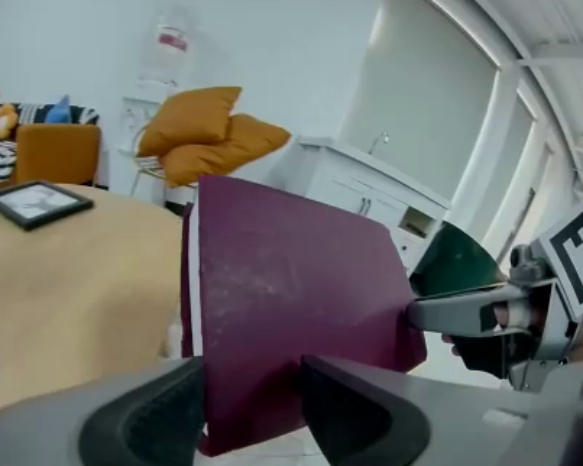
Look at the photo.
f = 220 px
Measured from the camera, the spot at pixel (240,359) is 89 mm away.
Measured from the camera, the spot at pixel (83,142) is 1006 mm away.
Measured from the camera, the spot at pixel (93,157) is 1149 mm away.
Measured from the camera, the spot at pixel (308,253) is 136 mm away.
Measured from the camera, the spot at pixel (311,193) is 1130 mm away.
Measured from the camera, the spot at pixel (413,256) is 1424 mm away.
